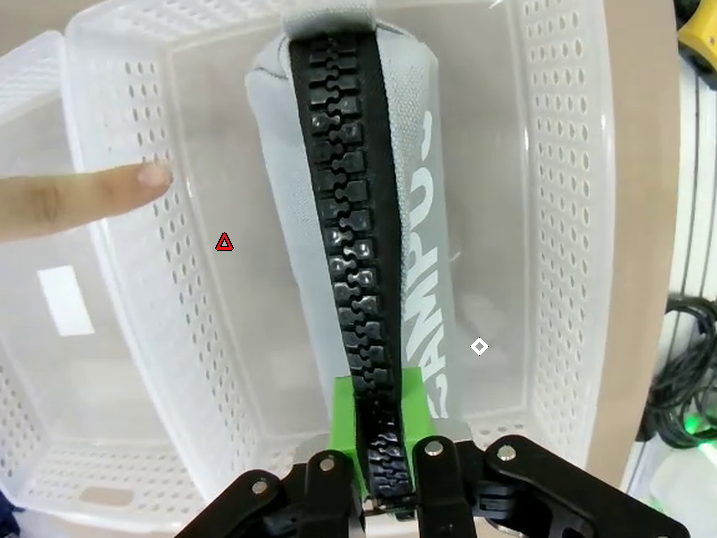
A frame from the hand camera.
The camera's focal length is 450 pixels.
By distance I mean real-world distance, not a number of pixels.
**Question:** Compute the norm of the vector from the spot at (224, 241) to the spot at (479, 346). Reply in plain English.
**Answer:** The vector from the spot at (224, 241) to the spot at (479, 346) has a length of 16.4cm.

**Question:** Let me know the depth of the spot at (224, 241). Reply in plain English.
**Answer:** The image puts the spot at (224, 241) at a depth of 25.0cm.

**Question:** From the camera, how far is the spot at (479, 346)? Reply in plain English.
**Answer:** From the viewpoint of this photo, the spot at (479, 346) is 27.0cm away.

